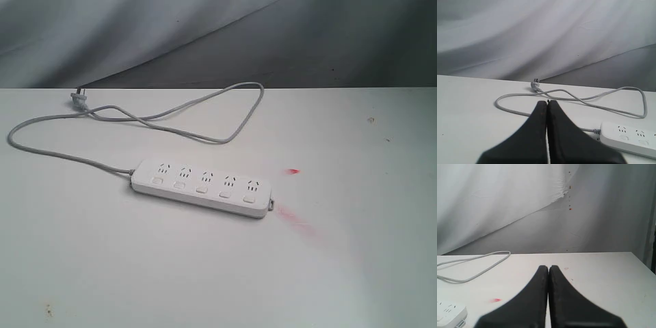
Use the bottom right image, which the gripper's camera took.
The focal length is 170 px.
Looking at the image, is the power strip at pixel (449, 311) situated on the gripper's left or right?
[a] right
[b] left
[b]
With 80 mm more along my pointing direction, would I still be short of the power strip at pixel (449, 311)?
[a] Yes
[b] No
[a]
